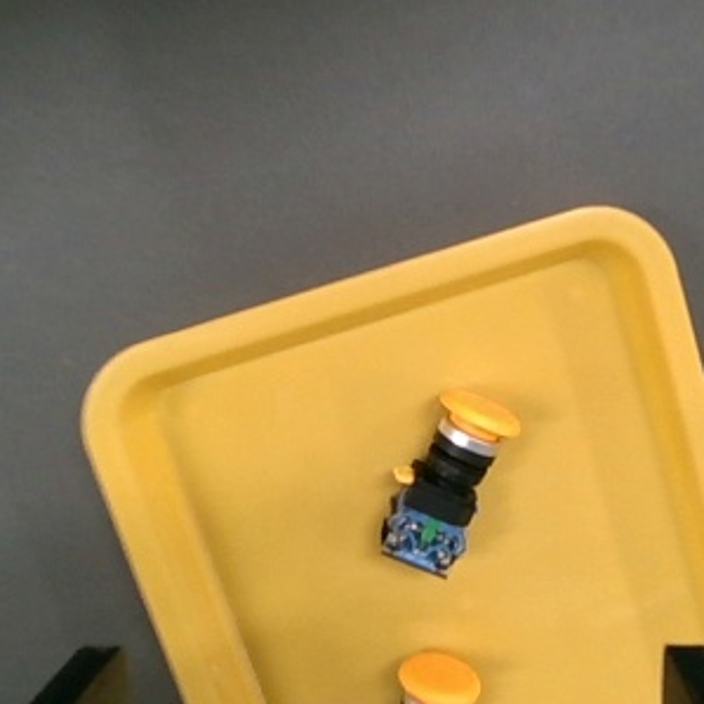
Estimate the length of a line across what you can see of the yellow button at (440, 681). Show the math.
True span ≈ 3.6 cm
Opposite edges: (401, 681), (479, 681)
Apparent span = 479 - 401 = 78 px
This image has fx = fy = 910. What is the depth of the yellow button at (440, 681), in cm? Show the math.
Depth = focal length × true span / apparent span = 910 × 3.6 / 78 = 42.0 cm
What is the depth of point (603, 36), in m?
0.409
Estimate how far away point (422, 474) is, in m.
0.408
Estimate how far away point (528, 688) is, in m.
0.451
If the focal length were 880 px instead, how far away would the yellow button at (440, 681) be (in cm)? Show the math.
Depth = focal length × true span / apparent span = 880 × 3.6 / 78 = 40.6 cm
